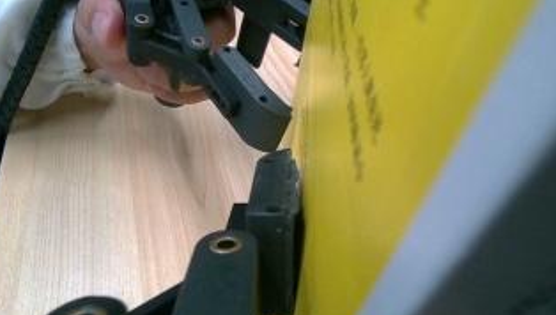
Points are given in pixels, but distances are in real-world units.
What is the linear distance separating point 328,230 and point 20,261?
21.8cm

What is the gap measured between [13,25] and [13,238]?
142 mm

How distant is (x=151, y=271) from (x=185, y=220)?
3.8 centimetres

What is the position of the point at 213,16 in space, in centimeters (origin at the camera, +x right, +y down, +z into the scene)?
(-3.5, -7.6, 21.0)

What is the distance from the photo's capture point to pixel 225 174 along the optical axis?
278 millimetres

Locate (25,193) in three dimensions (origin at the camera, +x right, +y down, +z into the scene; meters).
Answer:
(-0.163, 0.023, 0.256)

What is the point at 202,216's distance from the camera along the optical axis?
25.0 cm

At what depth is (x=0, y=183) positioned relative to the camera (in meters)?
0.262

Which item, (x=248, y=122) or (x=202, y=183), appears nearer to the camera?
(x=248, y=122)

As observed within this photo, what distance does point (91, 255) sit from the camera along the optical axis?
226 mm

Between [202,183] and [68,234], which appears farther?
[202,183]

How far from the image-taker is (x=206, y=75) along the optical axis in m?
0.148

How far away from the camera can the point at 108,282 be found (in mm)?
214

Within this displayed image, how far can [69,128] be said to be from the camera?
30.6 centimetres

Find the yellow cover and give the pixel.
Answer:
(365, 161)

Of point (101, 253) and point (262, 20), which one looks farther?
point (101, 253)

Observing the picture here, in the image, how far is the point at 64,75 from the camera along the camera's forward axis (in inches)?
11.31

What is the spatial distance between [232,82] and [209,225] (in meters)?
0.124
